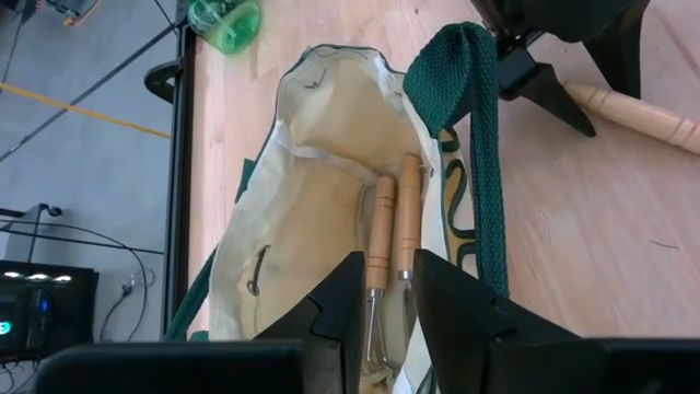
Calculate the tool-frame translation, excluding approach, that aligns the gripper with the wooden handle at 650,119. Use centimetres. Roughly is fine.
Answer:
Go 17 cm right and 3 cm up.
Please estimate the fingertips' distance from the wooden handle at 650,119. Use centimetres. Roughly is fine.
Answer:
Distance from the fingertips to the wooden handle at 650,119: 21 cm.
